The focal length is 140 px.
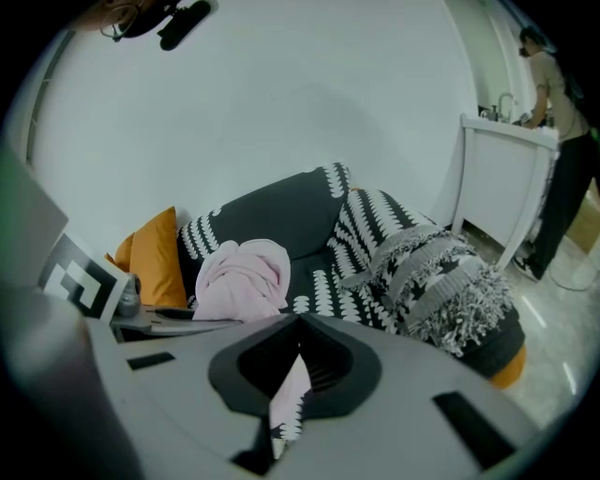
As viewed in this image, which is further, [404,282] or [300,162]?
[300,162]

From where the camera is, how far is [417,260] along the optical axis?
19.1cm

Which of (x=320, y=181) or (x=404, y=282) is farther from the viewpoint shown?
(x=320, y=181)

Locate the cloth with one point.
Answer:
(243, 273)

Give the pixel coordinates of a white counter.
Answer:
(497, 178)

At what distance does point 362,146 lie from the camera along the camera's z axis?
0.458m

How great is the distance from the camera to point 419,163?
0.490 meters

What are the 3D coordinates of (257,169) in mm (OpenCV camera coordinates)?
(-161, -264, 478)

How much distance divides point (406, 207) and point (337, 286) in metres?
0.277

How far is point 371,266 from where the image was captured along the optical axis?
32.1cm

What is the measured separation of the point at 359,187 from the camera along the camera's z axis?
21.45 inches

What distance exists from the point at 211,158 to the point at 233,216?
24.1 centimetres

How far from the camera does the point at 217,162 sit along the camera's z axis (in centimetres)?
44.8

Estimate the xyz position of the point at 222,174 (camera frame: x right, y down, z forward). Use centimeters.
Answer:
(-30.1, -25.4, 47.5)

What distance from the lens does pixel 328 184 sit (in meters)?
0.468

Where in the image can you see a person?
[558,113]

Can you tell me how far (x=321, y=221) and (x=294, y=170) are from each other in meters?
0.216

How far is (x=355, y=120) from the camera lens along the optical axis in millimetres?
406

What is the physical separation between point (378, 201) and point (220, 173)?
554 millimetres

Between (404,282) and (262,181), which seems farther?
(262,181)
